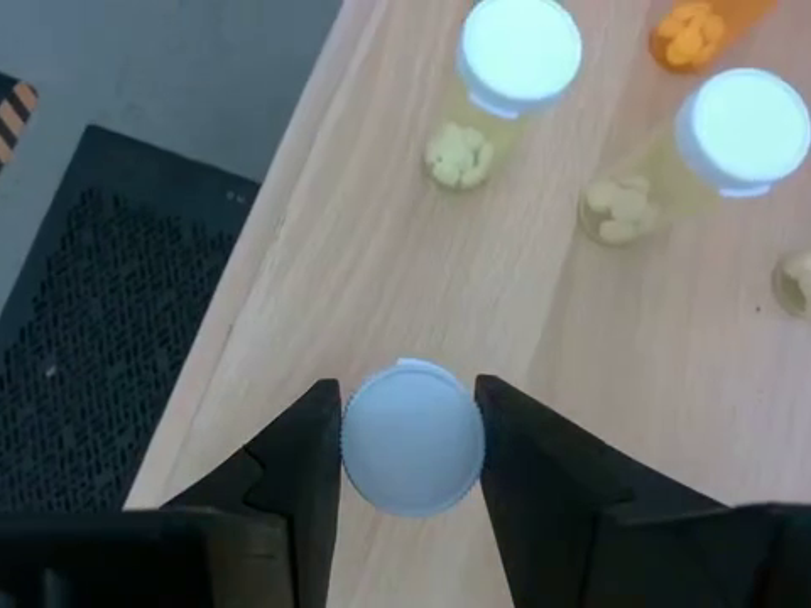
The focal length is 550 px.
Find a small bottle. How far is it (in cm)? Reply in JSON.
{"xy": [729, 149], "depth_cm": 11.5}
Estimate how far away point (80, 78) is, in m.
1.20
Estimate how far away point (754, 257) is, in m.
0.17
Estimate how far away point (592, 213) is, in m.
0.17
